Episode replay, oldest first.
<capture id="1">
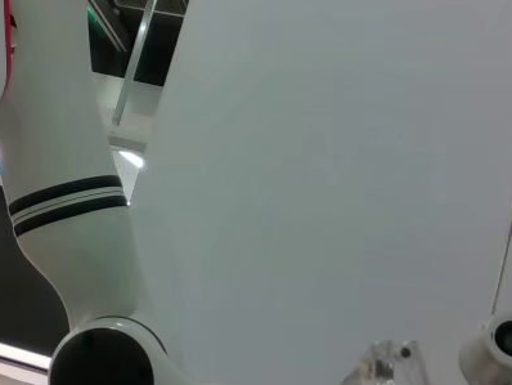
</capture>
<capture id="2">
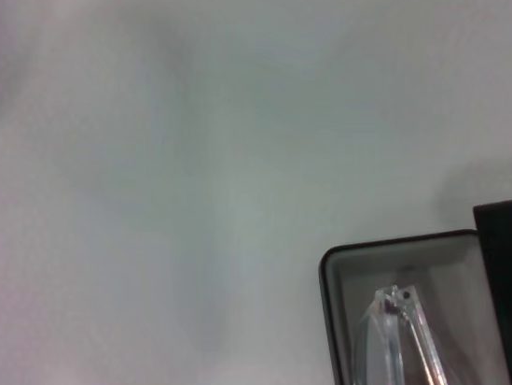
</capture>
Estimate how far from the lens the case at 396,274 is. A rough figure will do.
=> 9 in
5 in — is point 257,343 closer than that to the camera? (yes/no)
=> no
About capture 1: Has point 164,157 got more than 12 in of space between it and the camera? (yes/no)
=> yes
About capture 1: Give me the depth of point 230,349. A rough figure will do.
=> 29 in
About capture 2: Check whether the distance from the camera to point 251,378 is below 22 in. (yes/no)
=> yes
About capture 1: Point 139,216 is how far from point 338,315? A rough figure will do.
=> 8 in
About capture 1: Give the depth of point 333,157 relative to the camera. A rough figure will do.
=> 30 in
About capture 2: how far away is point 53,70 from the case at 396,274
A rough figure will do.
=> 7 in
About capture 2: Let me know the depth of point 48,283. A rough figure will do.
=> 10 in
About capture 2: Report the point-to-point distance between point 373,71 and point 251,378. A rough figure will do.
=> 6 in
